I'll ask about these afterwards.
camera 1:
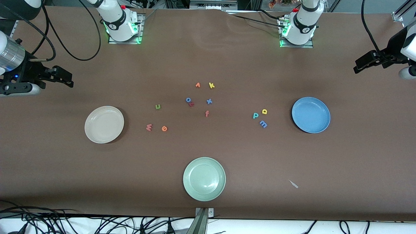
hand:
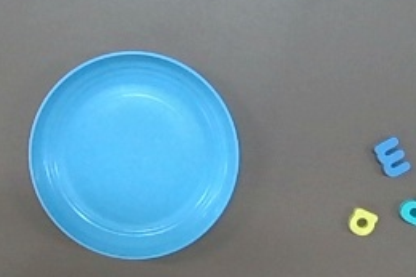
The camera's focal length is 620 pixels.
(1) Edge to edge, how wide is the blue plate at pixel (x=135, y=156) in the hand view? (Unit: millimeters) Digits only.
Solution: 199
